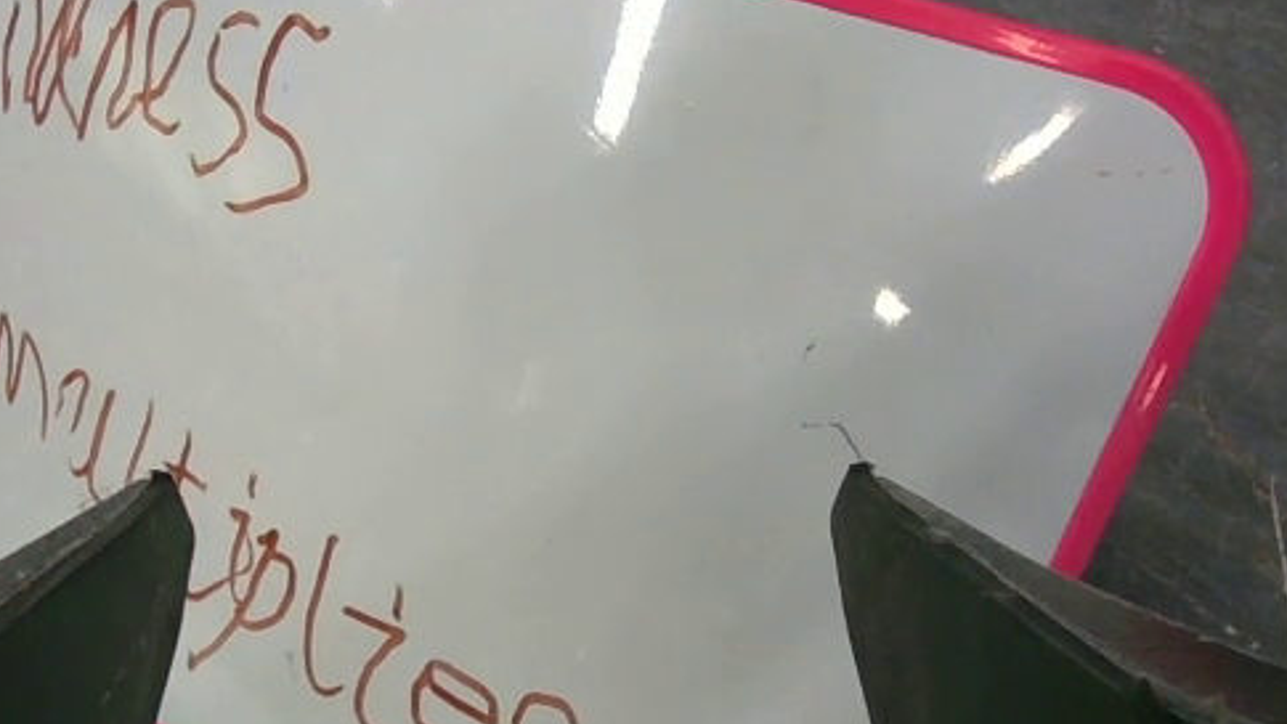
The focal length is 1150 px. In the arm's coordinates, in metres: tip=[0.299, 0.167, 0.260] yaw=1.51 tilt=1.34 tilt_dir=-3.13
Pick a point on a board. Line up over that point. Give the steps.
Board: at (463, 216)
Spot straight below the gripper: (690, 681)
Error right in the picture ≈ -0.039 m
Error up in the picture ≈ 0.103 m
Picture right, in the arm's axes = (cos(yaw), sin(yaw)) = (cos(1.51), sin(1.51)) = (0.061, 0.998)
Picture up, in the arm's axes = (-sin(yaw), cos(yaw)) = (-0.998, 0.061)
Move = error right · picture right + error up · picture up = -0.039 · (0.061, 0.998) + 0.103 · (-0.998, 0.061) = (-0.105, -0.033) m
New position = tip + move = (0.299, 0.167) + (-0.105, -0.033) = (0.194, 0.134) m
Length of the move = √((-0.105)² + (-0.033)²) = 0.110 m
Lined up to begin with (within 0.02 m)? 0.110 ≥ 0.02, so no
